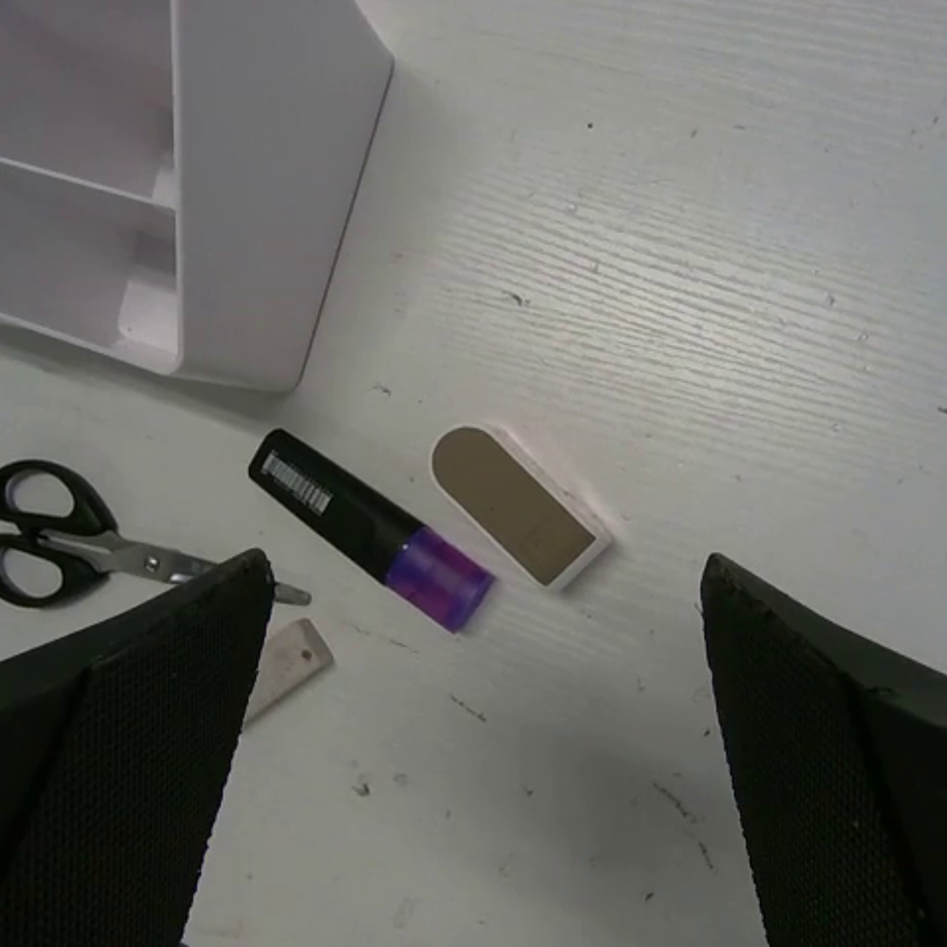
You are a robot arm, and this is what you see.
Question: Along the approach axis, how far is the purple marker at (365, 527) ahead of the jaws? I need it in mm. Format: JSON
Answer: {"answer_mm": 86}

Question: Must the end effector translate rightward to align with the scissors at (79, 541)? Format: JSON
Answer: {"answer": false}

Question: How far ahead of the fingertips is the scissors at (79, 541), measured along the gripper's pointing direction? I need it in mm. Format: JSON
Answer: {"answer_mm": 106}

Question: How far left or right should I steer the arm to line up with the purple marker at (365, 527)? I need it in mm. Format: JSON Positive means right.
Answer: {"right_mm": -50}

